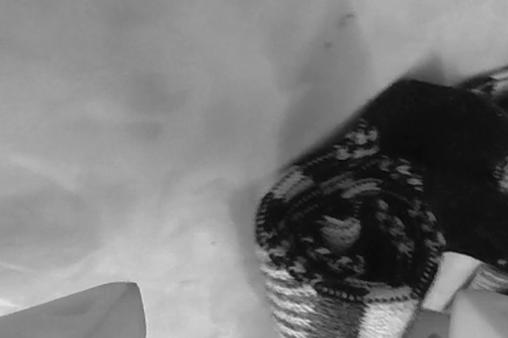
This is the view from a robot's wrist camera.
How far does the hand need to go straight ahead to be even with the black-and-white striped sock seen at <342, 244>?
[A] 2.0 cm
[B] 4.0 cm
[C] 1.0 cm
A
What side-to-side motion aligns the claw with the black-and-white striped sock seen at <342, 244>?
right by 1.0 cm
